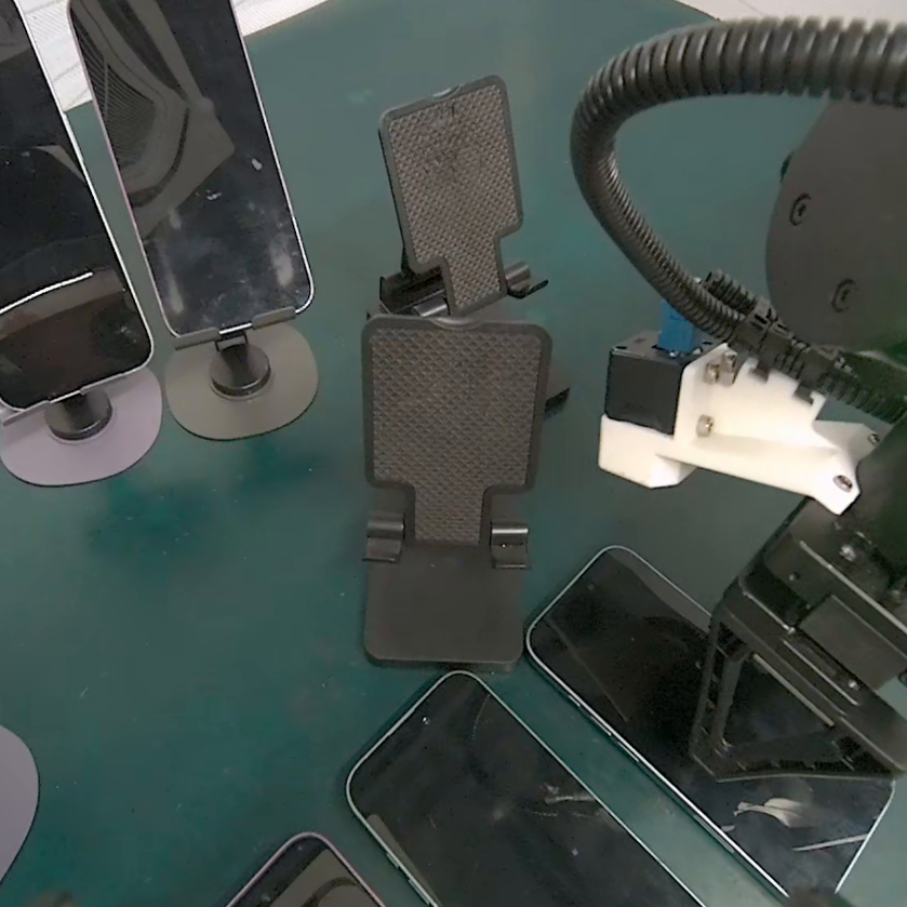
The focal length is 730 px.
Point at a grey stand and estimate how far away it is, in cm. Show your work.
Location: (241, 384)
Opposite edges: (168, 404), (316, 365)
Size in the image = sqrt((316 - 168)**2 + (404 - 365)**2) = 153 px
Physical size ~ 8.2 cm
Distance from the camera = focal length * physical size / size in the image = 730 * 8.2 / 153 = 39.1 cm
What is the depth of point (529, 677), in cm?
31.9
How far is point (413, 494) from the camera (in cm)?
29.8
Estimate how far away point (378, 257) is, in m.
0.462
